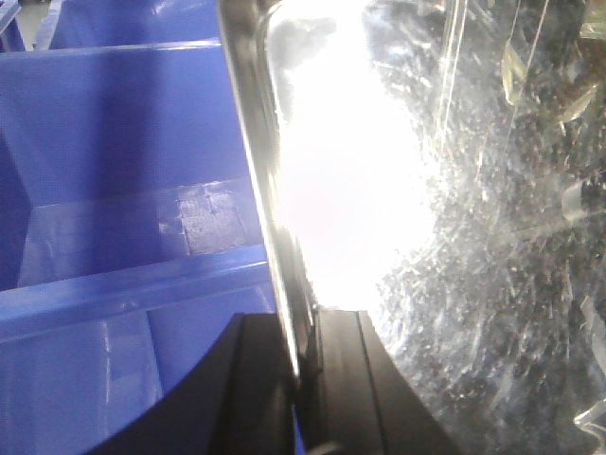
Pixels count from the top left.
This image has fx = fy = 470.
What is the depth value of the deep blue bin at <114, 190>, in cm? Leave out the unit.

55

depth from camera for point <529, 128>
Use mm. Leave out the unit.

186

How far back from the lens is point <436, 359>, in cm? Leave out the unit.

17

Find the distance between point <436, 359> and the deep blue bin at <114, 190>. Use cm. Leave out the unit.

47

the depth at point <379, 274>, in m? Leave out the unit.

0.16

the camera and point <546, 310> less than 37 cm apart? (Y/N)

Y

